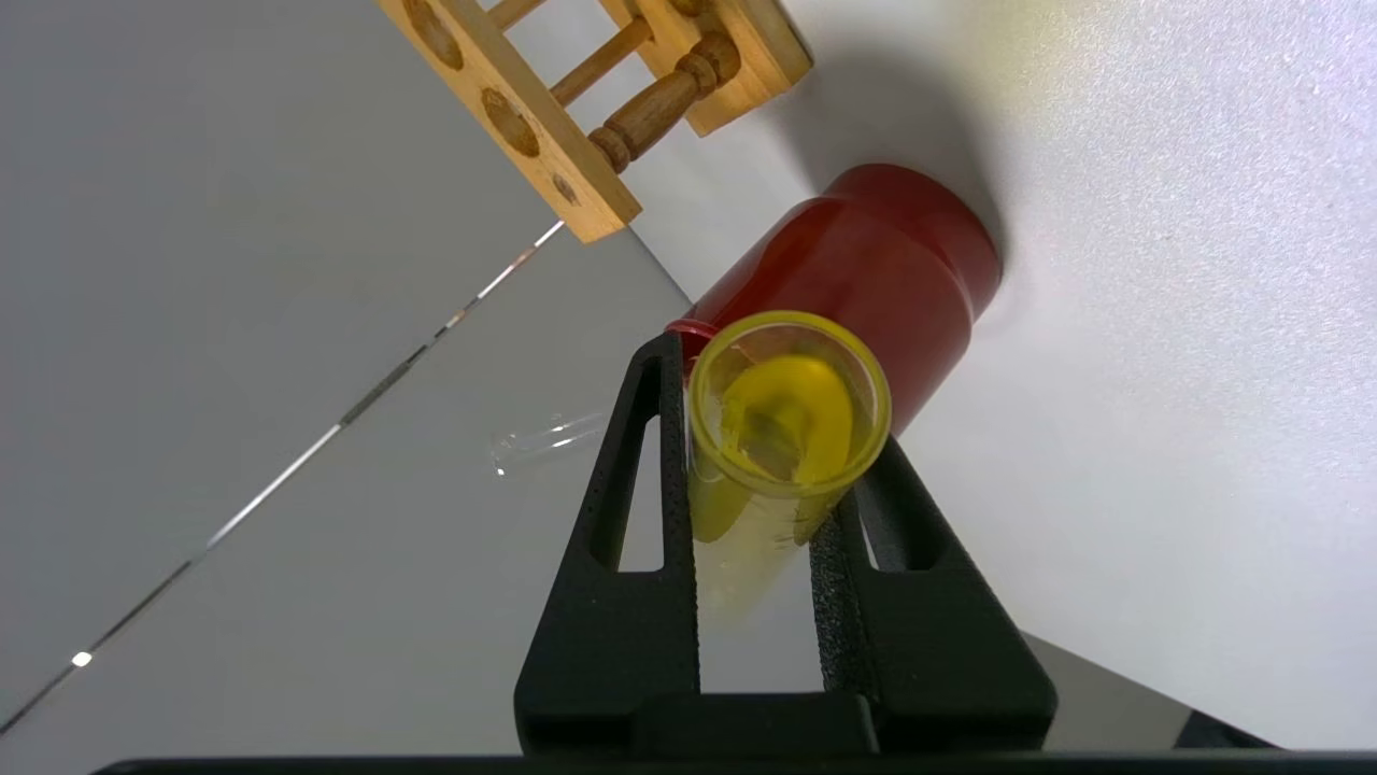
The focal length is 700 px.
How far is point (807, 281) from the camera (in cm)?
20.9
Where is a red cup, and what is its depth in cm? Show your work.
Position in the image: (877, 259)
Edges: (772, 230), (929, 397)
Apparent span = √((929 − 772)² + (397 − 230)²) = 229 px
True span ≈ 7.4 cm
Distance = focal length × true span ÷ apparent span = 700 × 7.4 ÷ 229 = 22.6 cm
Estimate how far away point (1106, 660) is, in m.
0.42
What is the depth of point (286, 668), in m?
0.38
